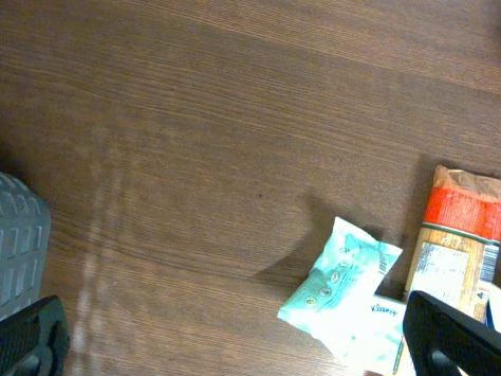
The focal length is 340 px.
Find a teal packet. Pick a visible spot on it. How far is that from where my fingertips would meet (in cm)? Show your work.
Where the fingertips would meet: at (234, 313), depth ≈ 9.5 cm
Teal packet: at (327, 307), depth ≈ 33.6 cm
Forward = object depth - fingertip depth = 33.6 - 9.5 = 24.1 cm
Right of the fingertips ≈ 8.8 cm
Down from the fingertips ≈ 8.0 cm
Straight-line distance = √(forward² + right² + down²) = √(24.1² + 8.8² + 8.0²) = 26.9 cm
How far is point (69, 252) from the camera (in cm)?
36.4
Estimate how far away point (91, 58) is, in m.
0.378
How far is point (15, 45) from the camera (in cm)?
37.4
